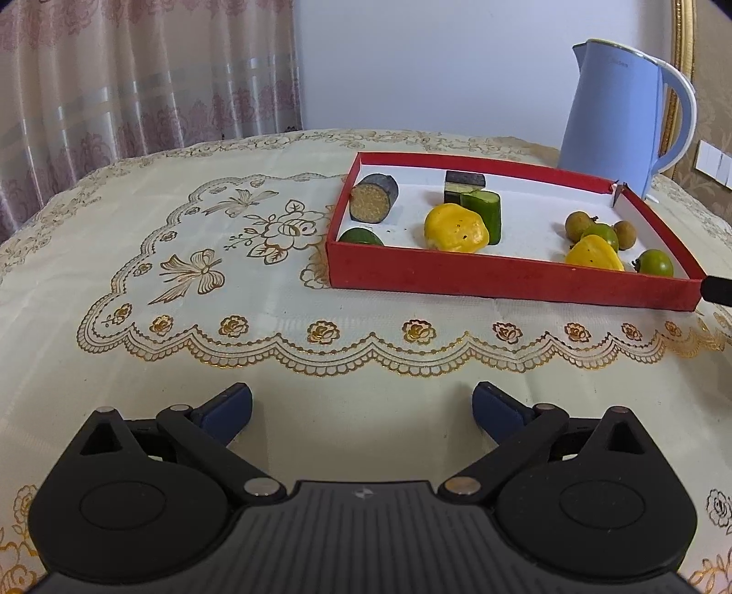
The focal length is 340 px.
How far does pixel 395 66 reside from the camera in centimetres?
93.1

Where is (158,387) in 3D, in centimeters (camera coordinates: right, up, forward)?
(-10.9, -4.4, 15.5)

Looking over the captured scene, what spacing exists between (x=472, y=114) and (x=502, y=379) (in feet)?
3.443

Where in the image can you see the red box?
[503, 278]

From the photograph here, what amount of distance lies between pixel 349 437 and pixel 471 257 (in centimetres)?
11.7

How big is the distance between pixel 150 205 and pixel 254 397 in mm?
314

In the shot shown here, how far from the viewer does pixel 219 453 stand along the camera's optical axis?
0.070 m

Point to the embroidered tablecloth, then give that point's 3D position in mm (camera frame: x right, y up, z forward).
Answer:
(183, 320), at (-113, -10, 193)

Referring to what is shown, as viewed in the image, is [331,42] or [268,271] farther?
[331,42]

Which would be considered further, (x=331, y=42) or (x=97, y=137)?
(x=331, y=42)

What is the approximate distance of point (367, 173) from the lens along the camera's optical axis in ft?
1.111

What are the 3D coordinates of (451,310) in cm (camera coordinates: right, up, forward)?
(5.2, -0.4, 20.0)

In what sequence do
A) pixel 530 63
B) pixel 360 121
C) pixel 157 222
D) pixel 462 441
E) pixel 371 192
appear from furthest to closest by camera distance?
pixel 360 121
pixel 530 63
pixel 157 222
pixel 371 192
pixel 462 441

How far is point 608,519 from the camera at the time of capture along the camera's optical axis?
0.125ft

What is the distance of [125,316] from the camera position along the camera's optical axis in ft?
0.641

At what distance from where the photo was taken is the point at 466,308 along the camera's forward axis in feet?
0.661

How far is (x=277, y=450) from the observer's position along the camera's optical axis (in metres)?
0.134

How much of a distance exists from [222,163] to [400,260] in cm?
36.3

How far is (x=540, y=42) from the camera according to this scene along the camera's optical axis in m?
0.680
